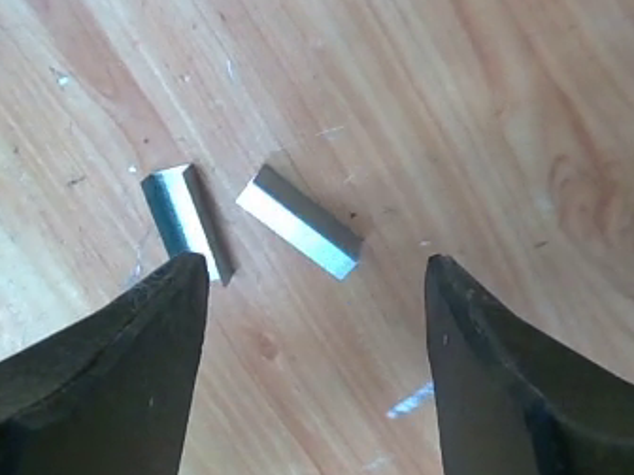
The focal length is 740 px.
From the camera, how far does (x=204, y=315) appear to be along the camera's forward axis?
0.492 ft

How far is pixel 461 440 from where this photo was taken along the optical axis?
0.354ft

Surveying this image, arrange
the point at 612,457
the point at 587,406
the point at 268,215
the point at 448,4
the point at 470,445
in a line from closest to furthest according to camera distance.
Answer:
the point at 612,457 → the point at 587,406 → the point at 470,445 → the point at 448,4 → the point at 268,215

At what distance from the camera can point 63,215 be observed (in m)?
0.212

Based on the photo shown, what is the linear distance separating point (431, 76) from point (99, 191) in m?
0.097

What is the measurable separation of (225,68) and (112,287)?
7.5cm

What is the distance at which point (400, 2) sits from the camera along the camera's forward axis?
17.2 cm

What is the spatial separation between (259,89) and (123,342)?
0.102 metres

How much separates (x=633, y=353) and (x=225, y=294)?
0.377ft

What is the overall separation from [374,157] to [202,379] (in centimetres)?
8.9

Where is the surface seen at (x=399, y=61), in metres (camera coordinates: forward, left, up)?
(0.178, -0.020, 0.044)

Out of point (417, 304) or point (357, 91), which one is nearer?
point (357, 91)

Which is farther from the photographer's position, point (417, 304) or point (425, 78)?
point (417, 304)

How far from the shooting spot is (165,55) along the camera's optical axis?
0.187 metres

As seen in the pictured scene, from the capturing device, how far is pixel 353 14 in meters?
0.175

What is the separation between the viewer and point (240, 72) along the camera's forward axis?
0.186 meters

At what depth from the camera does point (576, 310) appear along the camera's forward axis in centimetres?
19.9

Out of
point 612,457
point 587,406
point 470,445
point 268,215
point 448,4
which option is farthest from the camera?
point 268,215

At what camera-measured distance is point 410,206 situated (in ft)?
0.635

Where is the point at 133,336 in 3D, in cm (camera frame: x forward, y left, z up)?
(10.2, 2.5, -1.3)

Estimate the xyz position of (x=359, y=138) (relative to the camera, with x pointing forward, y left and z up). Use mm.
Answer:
(188, -11, 26)

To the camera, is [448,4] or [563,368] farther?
[448,4]

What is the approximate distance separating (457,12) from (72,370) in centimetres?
12.4
